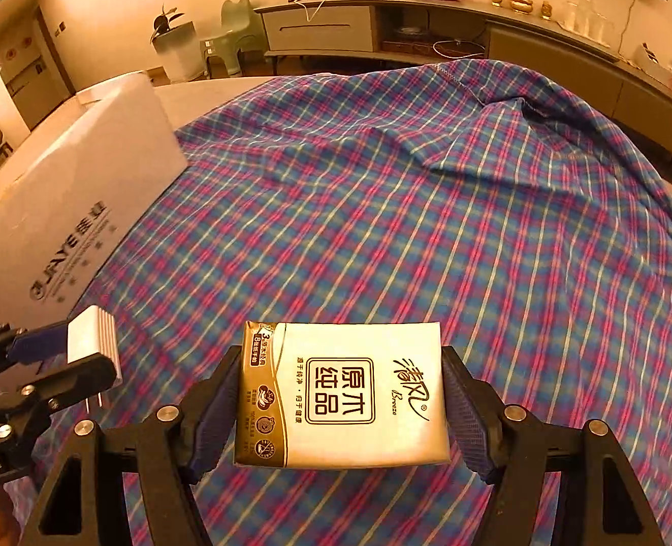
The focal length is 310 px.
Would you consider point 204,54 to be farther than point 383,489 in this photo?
Yes

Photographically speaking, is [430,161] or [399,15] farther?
[399,15]

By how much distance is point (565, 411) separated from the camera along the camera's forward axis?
4.50 inches

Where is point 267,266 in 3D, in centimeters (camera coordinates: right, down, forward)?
(-4.5, -0.4, 20.4)

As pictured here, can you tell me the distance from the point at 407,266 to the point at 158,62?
3233 mm

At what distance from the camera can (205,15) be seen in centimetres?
148.6

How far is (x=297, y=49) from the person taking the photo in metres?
1.270

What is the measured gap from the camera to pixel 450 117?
0.923 feet

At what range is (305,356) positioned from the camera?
0.102m

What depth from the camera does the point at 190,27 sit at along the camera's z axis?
1.490 m

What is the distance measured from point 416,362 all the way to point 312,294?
9.7 centimetres

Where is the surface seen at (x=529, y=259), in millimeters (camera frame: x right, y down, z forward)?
(128, -9, 179)

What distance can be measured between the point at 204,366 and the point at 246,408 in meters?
0.091

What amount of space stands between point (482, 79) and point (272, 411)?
0.355 meters

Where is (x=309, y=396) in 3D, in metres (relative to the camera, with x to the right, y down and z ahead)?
(-0.009, 0.040, 0.095)

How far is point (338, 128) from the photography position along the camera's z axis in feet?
0.945

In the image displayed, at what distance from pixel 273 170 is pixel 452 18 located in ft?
4.915

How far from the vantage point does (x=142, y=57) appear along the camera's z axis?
207.4 centimetres

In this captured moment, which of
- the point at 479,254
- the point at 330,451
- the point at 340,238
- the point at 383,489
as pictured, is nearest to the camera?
the point at 330,451

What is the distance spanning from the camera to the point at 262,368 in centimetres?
10.0

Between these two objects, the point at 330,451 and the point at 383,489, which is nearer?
the point at 330,451

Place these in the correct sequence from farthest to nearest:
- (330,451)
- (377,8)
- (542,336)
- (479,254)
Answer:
1. (377,8)
2. (479,254)
3. (542,336)
4. (330,451)

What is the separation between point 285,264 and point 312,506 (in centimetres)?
14.6
